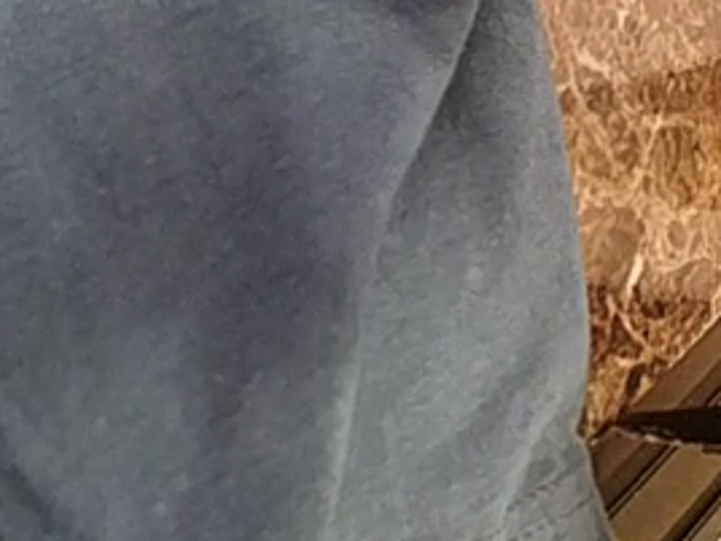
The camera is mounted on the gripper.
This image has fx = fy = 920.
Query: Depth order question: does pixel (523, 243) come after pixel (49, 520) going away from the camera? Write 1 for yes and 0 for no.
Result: 1
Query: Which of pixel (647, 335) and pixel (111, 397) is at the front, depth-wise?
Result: pixel (111, 397)
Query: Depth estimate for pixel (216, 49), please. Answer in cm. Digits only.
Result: 10.4
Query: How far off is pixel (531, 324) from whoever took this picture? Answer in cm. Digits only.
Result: 14.7
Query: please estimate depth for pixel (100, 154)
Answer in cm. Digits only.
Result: 9.7
